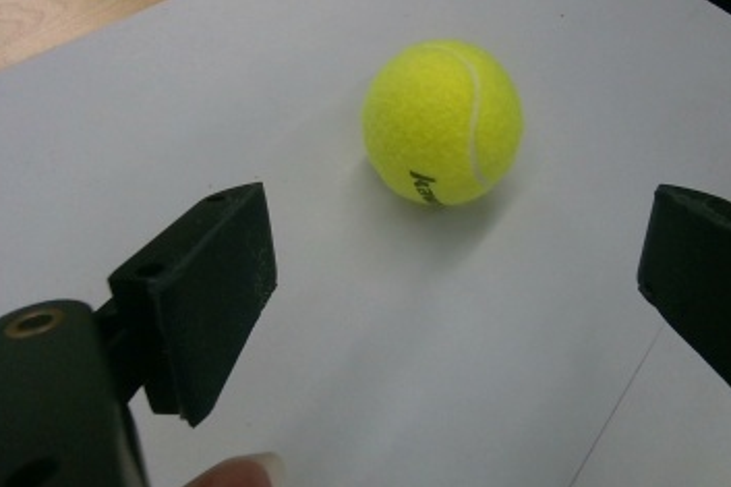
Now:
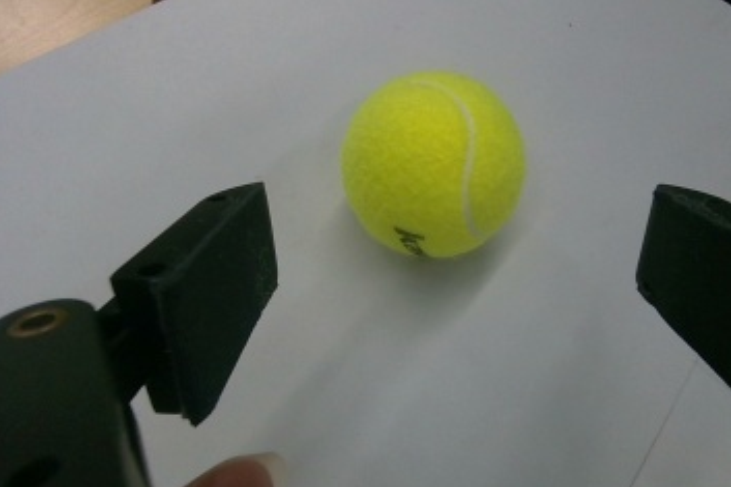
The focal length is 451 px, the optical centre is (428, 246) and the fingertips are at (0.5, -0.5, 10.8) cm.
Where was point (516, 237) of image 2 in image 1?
[517, 192]
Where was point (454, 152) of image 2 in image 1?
[462, 103]
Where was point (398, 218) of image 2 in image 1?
[413, 162]
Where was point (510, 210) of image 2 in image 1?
[510, 159]
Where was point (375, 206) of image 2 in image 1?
[394, 152]
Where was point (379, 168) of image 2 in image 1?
[398, 118]
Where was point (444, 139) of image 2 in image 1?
[454, 92]
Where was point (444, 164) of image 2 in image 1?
[454, 113]
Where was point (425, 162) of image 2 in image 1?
[438, 111]
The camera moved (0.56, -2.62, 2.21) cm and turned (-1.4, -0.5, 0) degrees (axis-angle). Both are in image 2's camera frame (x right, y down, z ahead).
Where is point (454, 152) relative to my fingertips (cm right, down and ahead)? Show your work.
Match in image 1: (462, 103)
Lens distortion: small
With the camera's turn undone = (462, 103) rotated by (1.4, 0.5, 0) degrees = (466, 91)
Shift in y = 91 − 152 = -61 px
Pixels from centre = 91 − 246 = -155 px
Depth = (focal length × move down − pixels from centre × move ahead) / shift = (451 × (-2.62) − (-155) × 2.21) / (-61) = (-1181.62 − (-342.55)) / (-61) = -839.07 / (-61) = 13.8 cm
Right of the camera = (x − centre x) × depth / focal length = (454 − 428) × 13.8 / 451 = 0.8 cm
Down from the camera = (y − centre y) × depth / focal length = (152 − 246) × 13.8 / 451 = -2.9 cm
Offset = (right, down, depth) − fingertips = (0.8, -2.9, 13.8) − (0.5, -0.5, 10.8) = (0.3, -2.4, 3.0) cm
Between the fingers? no
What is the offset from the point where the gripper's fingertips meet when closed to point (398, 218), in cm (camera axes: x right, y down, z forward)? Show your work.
Match in image 1: (413, 162)
Lens distortion: small
With the camera's turn undone = (413, 162) rotated by (1.4, 0.5, 0) degrees = (417, 151)
Shift in y = 151 − 218 = -67 px
Pixels from centre = 151 − 246 = -95 px
Depth = (focal length × move down − pixels from centre × move ahead) / shift = (451 × (-2.62) − (-95) × 2.21) / (-67) = (-1181.62 − (-209.95)) / (-67) = -971.67 / (-67) = 14.5 cm
Right of the camera = (x − centre x) × depth / focal length = (398 − 428) × 14.5 / 451 = -1.0 cm
Down from the camera = (y − centre y) × depth / focal length = (218 − 246) × 14.5 / 451 = -0.9 cm
Offset = (right, down, depth) − fingertips = (-1.0, -0.9, 14.5) − (0.5, -0.5, 10.8) = (-1.5, -0.4, 3.7) cm
Between the fingers? no
